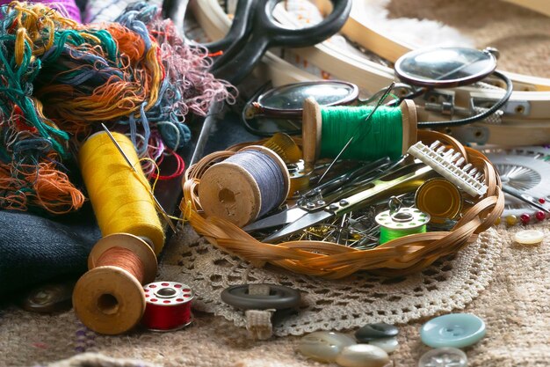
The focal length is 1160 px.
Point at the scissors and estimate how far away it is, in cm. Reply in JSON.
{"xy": [360, 198], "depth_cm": 52.2}
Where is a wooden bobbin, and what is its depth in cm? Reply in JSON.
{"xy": [317, 128], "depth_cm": 54.5}
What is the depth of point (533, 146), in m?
0.61
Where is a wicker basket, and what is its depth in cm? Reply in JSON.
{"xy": [343, 255], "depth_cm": 48.2}
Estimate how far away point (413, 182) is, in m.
0.54
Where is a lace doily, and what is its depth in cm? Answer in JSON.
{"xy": [334, 294], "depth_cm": 49.0}
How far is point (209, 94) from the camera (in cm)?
61.5
